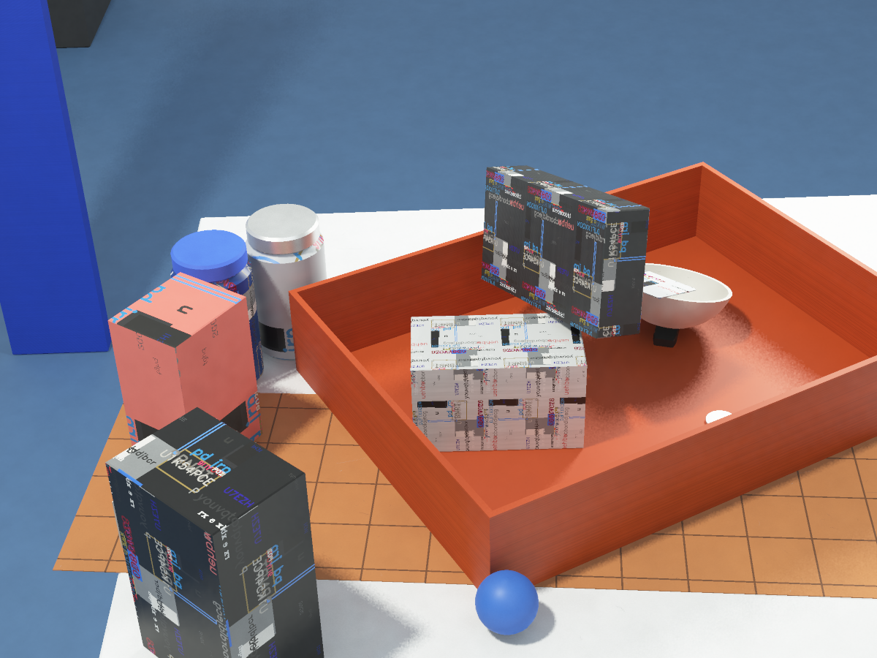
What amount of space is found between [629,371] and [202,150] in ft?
6.978

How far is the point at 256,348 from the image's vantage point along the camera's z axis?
3.553ft

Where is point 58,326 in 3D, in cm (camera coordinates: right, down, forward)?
(-65.4, -0.4, 241.1)

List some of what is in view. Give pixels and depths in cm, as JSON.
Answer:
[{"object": "box", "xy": [216, 544], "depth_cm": 74.7}]

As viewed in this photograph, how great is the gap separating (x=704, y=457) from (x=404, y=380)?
26.4 centimetres

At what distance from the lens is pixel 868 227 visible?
4.195ft

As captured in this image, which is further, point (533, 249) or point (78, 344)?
point (78, 344)

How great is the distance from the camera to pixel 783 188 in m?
2.867

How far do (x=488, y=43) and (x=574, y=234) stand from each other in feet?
8.587

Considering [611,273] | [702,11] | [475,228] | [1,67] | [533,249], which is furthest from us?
[702,11]

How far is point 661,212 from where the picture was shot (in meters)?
1.231

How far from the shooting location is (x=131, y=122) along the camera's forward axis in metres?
3.199

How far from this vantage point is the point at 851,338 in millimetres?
1121

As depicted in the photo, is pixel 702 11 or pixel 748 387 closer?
pixel 748 387

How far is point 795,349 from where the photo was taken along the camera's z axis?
1.120 metres

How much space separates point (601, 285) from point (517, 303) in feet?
0.751

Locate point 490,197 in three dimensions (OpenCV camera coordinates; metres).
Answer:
(0.041, -0.103, 1.096)

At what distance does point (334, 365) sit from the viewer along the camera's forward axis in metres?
1.033
